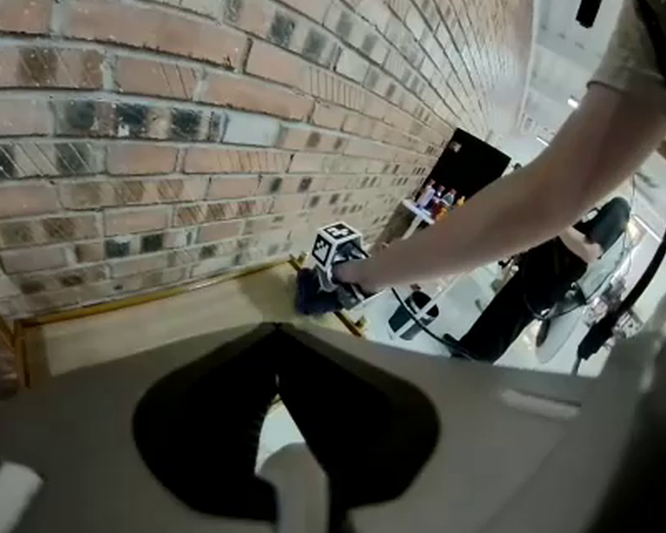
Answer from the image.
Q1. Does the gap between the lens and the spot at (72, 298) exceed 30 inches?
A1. No

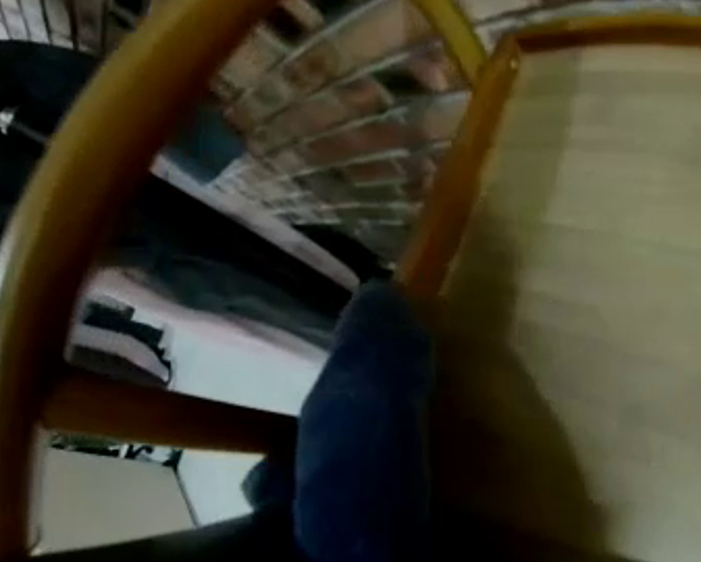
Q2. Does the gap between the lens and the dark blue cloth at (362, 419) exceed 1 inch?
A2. Yes

